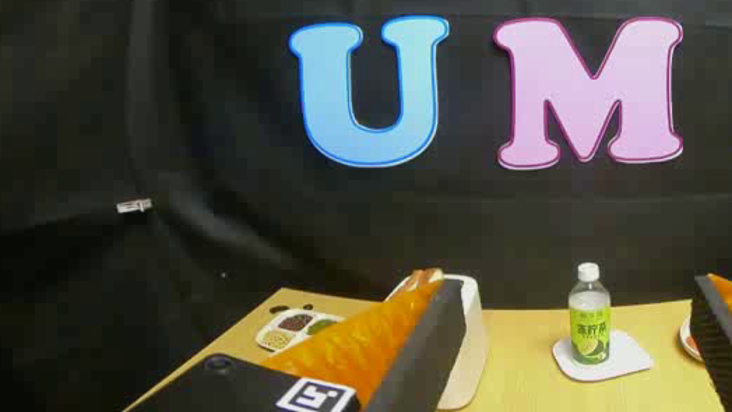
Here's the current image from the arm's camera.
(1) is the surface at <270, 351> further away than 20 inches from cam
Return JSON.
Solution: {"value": true}
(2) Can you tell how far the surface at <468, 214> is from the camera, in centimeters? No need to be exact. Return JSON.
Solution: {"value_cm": 89}
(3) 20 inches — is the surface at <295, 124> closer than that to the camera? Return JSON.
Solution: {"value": false}
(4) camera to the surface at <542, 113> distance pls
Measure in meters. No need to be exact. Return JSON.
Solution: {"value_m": 0.76}
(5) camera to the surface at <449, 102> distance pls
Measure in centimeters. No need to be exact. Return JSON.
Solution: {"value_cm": 82}
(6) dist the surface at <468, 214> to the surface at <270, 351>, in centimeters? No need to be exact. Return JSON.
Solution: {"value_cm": 52}
